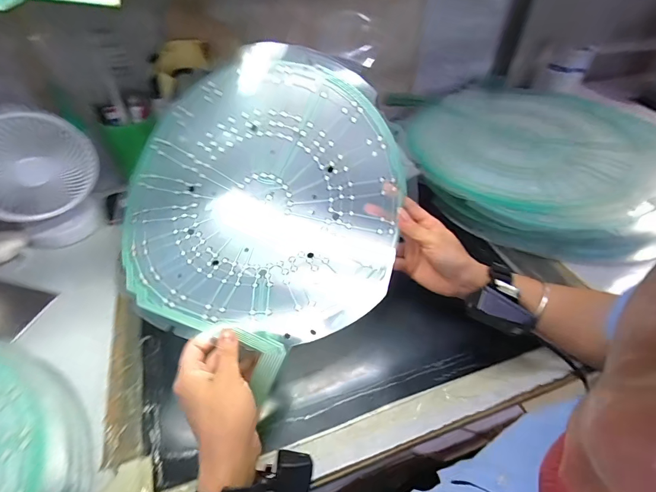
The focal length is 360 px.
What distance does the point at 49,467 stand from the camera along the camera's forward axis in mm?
301

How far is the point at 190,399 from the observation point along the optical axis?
0.978ft

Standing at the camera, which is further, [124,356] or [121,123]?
[121,123]

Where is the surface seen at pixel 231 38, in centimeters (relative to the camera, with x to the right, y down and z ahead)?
(-16.7, -36.0, 62.9)

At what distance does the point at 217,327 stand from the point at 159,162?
24.8 cm

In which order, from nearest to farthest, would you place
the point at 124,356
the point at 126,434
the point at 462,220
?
the point at 126,434
the point at 124,356
the point at 462,220

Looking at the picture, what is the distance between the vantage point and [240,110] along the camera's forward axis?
0.456 metres

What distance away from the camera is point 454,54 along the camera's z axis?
2.556 feet

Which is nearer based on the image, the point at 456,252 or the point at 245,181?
the point at 456,252

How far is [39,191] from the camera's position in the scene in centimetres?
48.6

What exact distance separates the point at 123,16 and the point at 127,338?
0.468 m

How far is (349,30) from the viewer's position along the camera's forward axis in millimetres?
777

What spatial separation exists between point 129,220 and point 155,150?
0.097m

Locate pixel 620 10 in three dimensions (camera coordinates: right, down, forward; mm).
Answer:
(619, -500, 769)

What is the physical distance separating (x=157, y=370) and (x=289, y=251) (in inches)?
7.82

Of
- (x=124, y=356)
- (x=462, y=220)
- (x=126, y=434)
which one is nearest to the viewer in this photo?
(x=126, y=434)

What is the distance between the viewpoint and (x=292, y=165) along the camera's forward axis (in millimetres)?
454

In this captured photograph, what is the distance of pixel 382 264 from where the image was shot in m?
0.415

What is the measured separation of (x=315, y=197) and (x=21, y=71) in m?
0.528

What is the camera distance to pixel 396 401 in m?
0.386

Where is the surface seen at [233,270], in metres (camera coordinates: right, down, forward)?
(-0.109, 0.028, 0.418)

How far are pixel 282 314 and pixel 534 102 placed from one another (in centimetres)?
64.1
